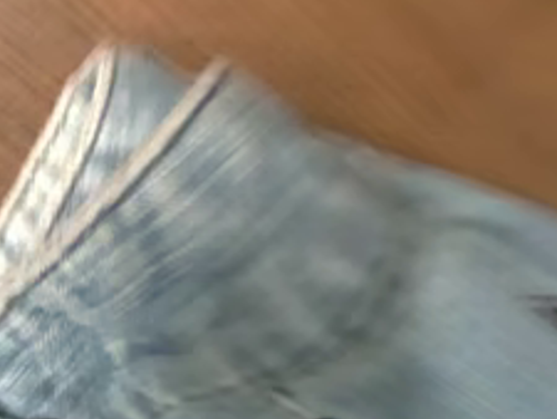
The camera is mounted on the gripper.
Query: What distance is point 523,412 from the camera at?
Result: Around 225 millimeters.
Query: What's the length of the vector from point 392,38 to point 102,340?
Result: roughly 99 millimeters
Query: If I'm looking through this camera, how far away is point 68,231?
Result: It's 175 millimeters away.
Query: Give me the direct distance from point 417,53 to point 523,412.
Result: My estimate is 101 millimeters.
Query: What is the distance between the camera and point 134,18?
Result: Its depth is about 175 millimeters.
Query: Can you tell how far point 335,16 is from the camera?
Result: Its depth is about 191 millimeters.
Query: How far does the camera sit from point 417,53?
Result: The depth is 199 millimeters.
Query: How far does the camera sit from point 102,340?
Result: The camera is 180 millimeters from point 102,340.
